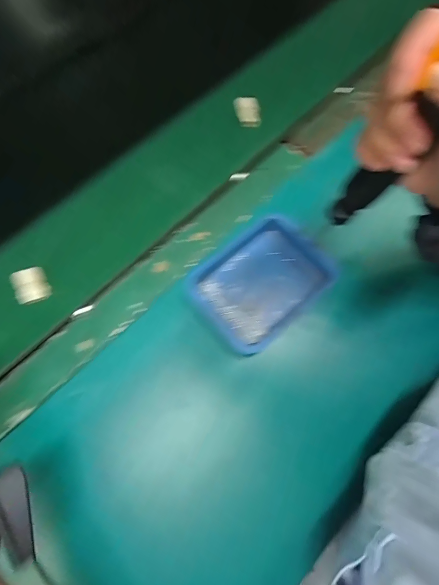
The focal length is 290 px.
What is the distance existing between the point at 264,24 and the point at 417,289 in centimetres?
127.9

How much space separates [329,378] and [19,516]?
0.33 metres

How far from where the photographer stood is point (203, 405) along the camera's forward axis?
0.37m

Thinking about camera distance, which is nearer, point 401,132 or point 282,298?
point 401,132

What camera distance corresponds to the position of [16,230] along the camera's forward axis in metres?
0.43

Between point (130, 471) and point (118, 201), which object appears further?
point (118, 201)

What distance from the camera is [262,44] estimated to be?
1.23 metres

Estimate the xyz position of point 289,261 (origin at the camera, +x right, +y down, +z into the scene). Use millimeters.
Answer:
(89, -39, 372)

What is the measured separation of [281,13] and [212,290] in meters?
1.22

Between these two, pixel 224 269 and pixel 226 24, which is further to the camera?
pixel 226 24

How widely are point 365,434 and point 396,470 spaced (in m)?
0.13

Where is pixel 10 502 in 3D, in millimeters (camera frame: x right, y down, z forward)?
(-167, 169, 235)

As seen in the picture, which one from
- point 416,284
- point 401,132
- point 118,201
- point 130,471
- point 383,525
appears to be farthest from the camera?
point 118,201

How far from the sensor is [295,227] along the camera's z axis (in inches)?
14.63

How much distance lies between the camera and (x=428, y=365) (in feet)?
1.11

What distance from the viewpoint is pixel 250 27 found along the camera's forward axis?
1.18 metres

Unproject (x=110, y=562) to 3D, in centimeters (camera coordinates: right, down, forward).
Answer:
(-10.7, 26.6, 29.0)

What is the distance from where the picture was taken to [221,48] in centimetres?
136.2

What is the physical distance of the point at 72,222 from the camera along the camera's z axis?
0.45 metres

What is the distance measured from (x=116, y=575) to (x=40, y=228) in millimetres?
433

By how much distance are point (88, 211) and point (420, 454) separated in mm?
482

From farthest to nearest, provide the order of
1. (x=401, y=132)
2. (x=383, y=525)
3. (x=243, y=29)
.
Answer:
1. (x=243, y=29)
2. (x=383, y=525)
3. (x=401, y=132)

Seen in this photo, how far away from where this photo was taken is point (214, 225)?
394 mm
